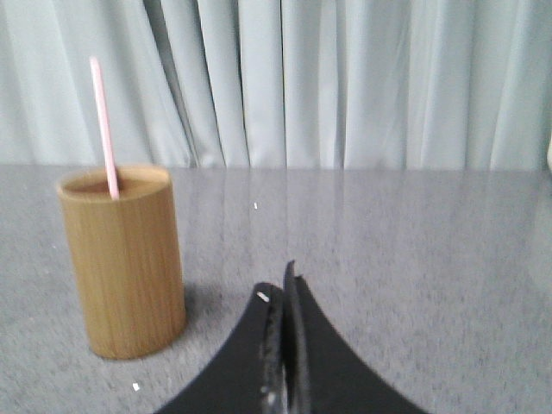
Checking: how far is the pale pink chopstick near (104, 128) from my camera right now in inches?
Around 14 in
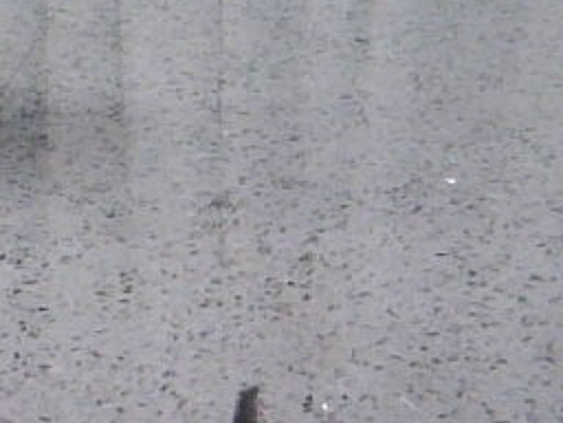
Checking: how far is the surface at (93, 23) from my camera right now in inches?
Around 17 in
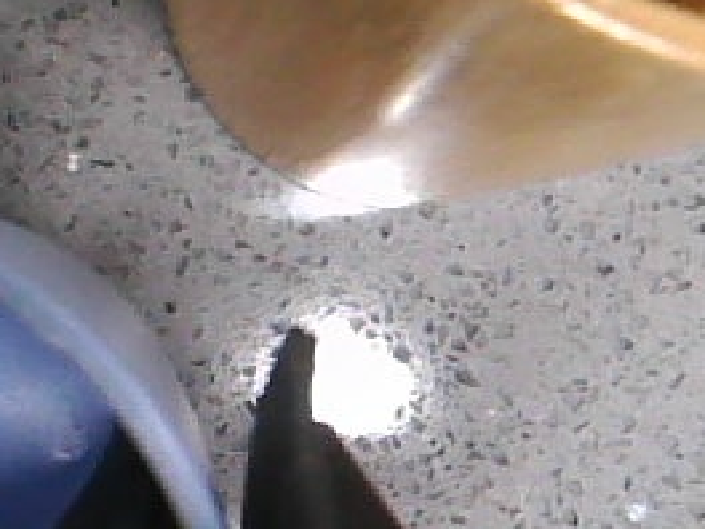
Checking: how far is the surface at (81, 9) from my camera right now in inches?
Around 8 in
